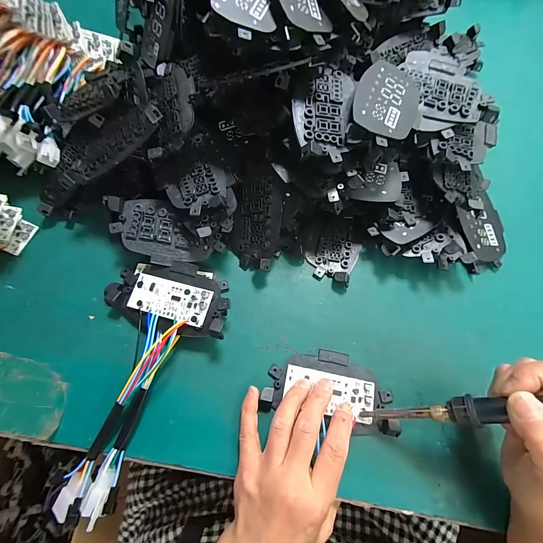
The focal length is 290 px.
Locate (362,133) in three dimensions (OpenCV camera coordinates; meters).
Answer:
(0.081, -0.123, 0.256)

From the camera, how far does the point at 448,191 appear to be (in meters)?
0.284

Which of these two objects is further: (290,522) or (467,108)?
(467,108)

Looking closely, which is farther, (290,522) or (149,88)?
(149,88)

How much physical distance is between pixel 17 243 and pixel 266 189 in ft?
0.933

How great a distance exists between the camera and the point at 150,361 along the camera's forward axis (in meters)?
0.257

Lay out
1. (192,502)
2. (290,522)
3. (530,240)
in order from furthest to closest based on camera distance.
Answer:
1. (530,240)
2. (192,502)
3. (290,522)

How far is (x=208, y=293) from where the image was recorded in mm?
275

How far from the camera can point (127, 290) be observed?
0.291 m

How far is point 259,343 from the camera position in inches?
11.28

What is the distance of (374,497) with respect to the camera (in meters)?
0.242

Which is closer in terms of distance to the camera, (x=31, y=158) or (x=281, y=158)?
(x=281, y=158)

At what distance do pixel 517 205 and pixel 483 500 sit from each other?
40.2cm

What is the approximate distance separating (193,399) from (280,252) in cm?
17.2

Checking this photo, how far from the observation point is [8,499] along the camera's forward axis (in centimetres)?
77.1

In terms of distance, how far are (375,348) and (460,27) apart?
0.591m

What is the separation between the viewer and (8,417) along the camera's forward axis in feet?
0.856

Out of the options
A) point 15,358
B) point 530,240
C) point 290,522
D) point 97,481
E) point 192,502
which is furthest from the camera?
point 530,240

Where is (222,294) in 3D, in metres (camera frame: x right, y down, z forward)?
(-0.051, 0.024, 0.301)

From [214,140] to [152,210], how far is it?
0.106m

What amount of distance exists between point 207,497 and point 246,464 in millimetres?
189

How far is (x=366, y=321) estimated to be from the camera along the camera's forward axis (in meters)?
0.299

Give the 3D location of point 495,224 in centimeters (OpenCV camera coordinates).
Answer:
(25.8, -5.4, 33.2)
